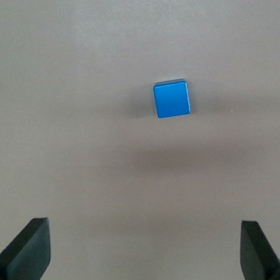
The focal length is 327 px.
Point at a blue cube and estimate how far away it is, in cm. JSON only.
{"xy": [171, 98], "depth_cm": 48.2}
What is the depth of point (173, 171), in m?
0.555
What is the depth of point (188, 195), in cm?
56.3
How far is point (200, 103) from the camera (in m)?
0.532
